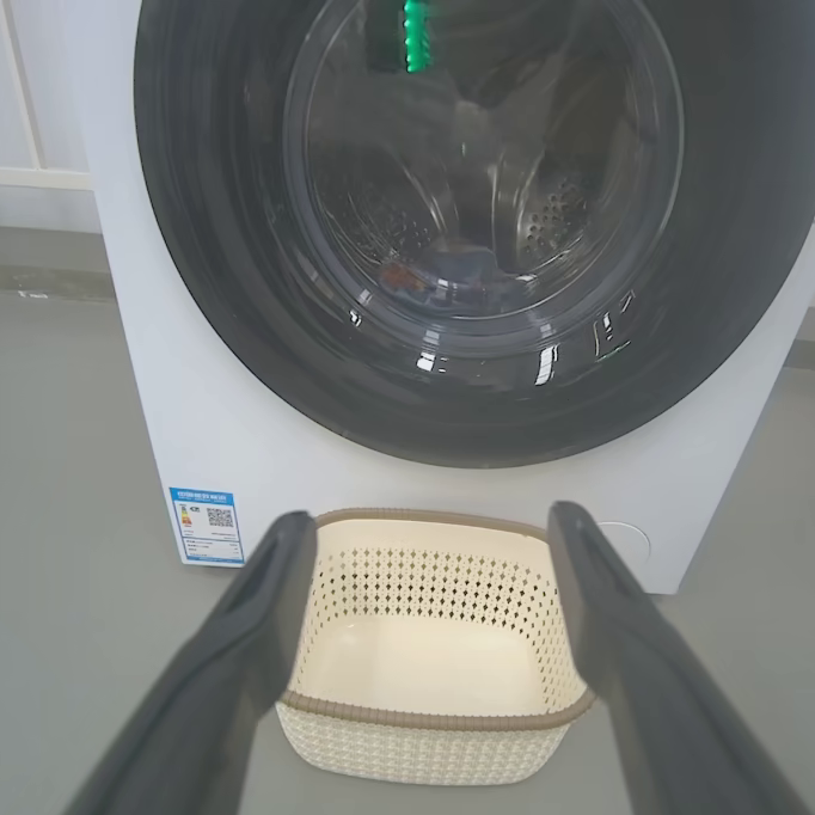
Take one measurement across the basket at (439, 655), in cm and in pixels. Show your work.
Physical size ≈ 22.9 cm
Edge pixels: (426, 782), (455, 515)
Apparent size = sqrt((455 - 426)^2 + (782 - 515)^2) = 269 px
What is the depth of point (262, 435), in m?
0.55
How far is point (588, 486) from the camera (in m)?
0.58
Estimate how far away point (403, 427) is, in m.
0.50
